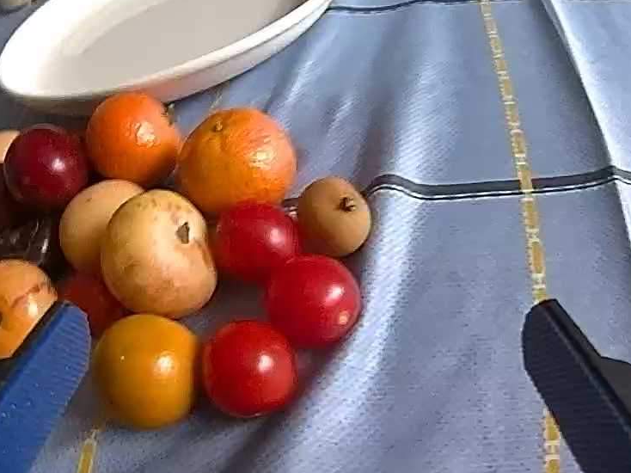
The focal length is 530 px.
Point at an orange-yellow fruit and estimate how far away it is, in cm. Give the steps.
Position in the image: (237, 156)
Opposite edges: (178, 172), (292, 147)
Apparent span = √((292 − 178)² + (172 − 147)²) = 117 px
Actual span ≈ 4.7 cm
Distance = focal length × actual span / apparent span = 530 × 4.7 / 117 = 21.3 cm
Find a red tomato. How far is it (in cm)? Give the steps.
Position in the image: (309, 297)
Opposite edges: (280, 267), (346, 332)
Apparent span = √((346 − 280)² + (332 − 267)²) = 93 px
Actual span ≈ 3.0 cm
Distance = focal length × actual span / apparent span = 530 × 3.0 / 93 = 17.1 cm
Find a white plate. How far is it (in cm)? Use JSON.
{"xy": [185, 13], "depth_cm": 37.6}
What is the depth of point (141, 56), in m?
0.339
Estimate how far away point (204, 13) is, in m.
0.370
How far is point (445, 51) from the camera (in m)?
0.280
